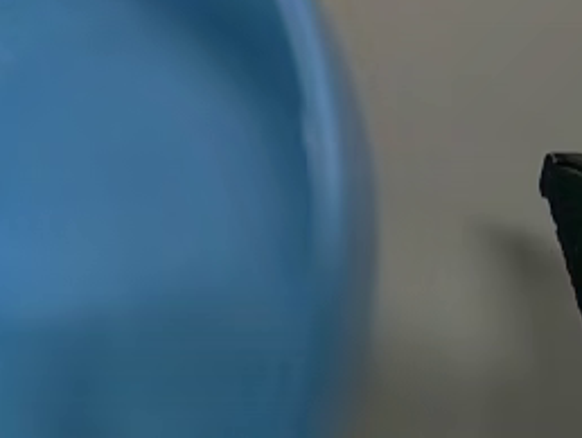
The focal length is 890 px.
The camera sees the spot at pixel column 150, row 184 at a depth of 0.158 meters.
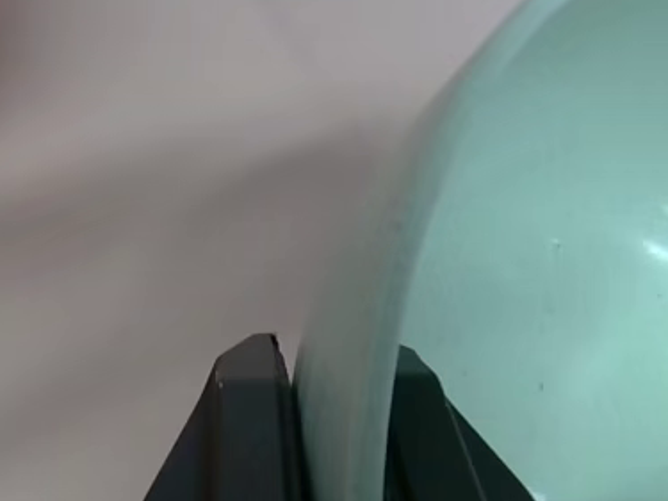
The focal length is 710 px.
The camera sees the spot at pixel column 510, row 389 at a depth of 0.132 meters.
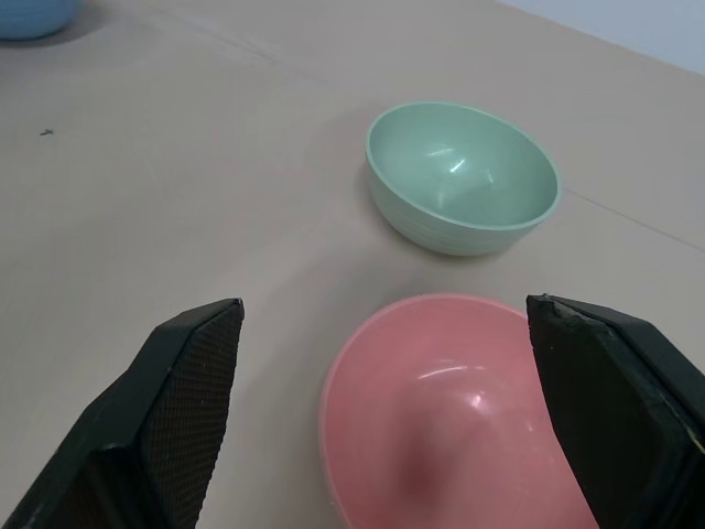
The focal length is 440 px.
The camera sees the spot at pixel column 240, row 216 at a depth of 0.291 meters.
